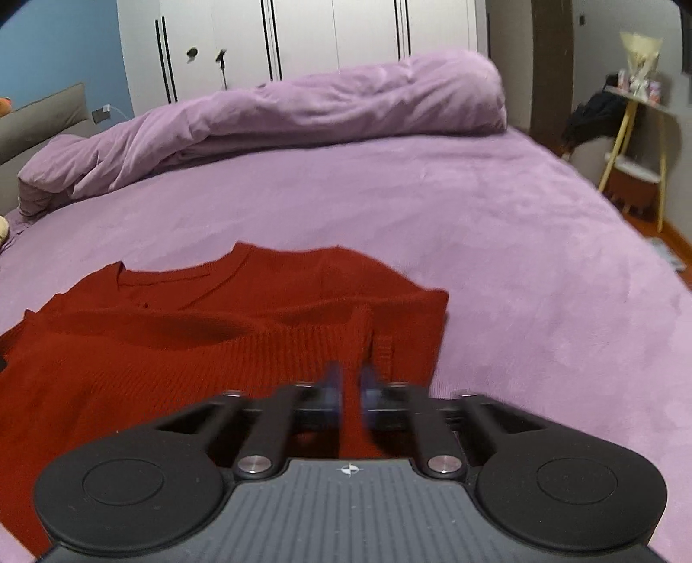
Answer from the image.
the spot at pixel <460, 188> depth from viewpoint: 0.380 m
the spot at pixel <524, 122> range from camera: 2.777 m
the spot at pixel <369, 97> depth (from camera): 0.629 m
